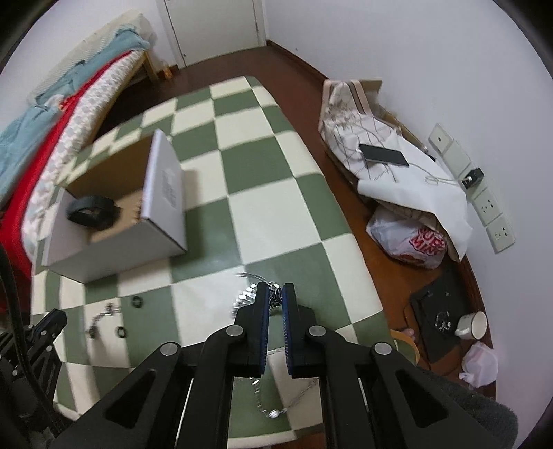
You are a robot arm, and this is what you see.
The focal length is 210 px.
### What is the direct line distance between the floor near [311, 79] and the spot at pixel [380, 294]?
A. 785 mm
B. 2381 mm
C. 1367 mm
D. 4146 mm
C.

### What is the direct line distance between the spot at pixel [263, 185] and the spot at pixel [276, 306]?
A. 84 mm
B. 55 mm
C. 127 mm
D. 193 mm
C.

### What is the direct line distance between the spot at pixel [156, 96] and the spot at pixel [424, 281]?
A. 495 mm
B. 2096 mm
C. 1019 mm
B.

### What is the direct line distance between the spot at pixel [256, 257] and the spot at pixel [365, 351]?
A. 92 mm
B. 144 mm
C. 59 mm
B.

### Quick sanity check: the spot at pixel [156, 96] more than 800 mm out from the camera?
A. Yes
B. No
A.

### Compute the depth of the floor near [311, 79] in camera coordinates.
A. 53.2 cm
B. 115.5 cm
B.

